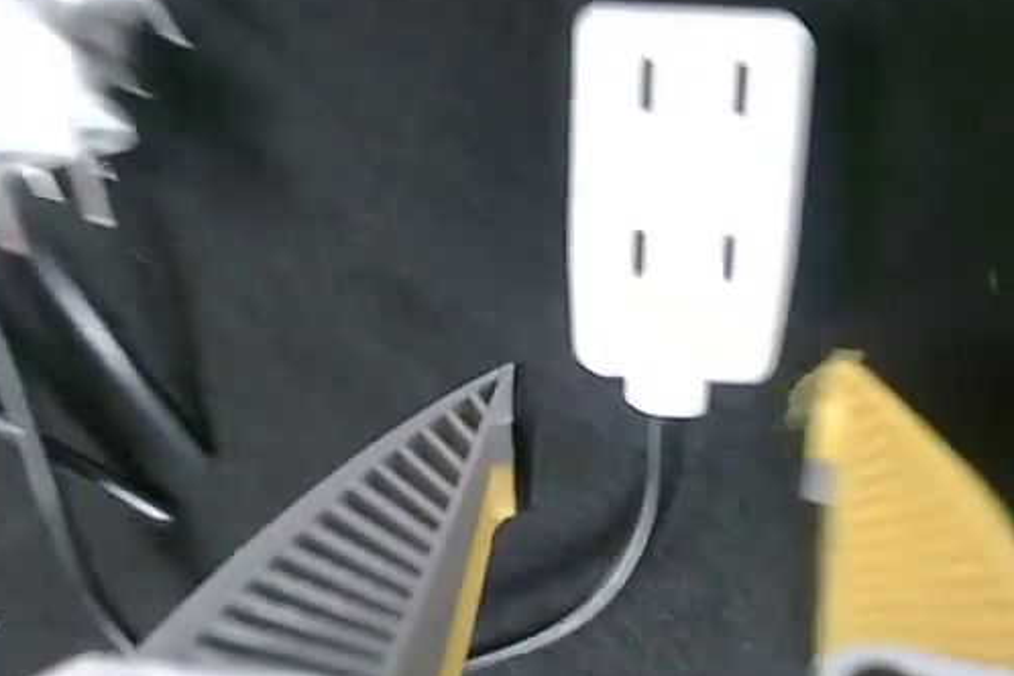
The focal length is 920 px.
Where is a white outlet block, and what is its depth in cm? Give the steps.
Pixel: (693, 192)
Endpoints: (678, 418), (695, 7)
Span in the image = √((695 - 678)² + (418 - 7)²) = 411 px
Physical span ≈ 5.7 cm
Depth = focal length · physical span / span in the image = 920 · 5.7 / 411 = 12.8 cm
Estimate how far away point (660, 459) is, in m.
0.156
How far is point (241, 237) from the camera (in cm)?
16.8
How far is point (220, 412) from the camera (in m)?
0.176
